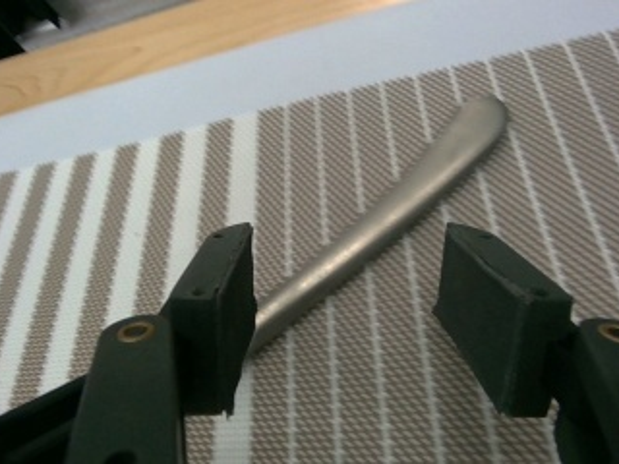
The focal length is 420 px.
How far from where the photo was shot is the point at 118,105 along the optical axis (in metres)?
0.20

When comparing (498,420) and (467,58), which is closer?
(498,420)

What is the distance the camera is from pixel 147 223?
0.16 metres

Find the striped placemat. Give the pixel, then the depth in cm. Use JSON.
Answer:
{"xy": [579, 145], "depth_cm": 12.8}

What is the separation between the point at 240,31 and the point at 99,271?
153mm

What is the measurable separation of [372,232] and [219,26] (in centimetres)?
17.9

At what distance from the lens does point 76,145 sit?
199 millimetres

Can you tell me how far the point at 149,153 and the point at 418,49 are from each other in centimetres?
11.9

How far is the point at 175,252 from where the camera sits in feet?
0.50

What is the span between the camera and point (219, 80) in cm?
19.0

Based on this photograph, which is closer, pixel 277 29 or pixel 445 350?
pixel 445 350

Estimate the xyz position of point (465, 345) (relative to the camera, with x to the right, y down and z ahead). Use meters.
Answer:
(0.032, 0.023, 0.086)

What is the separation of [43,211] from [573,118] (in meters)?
0.21

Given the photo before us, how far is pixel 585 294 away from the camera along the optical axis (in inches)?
4.33

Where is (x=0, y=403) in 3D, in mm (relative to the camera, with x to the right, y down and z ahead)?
(-108, 60, 146)

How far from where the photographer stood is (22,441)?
0.06 metres

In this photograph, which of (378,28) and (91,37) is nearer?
(378,28)

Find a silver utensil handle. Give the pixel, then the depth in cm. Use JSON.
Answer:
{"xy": [405, 198], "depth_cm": 13.4}

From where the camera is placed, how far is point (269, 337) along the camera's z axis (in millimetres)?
128
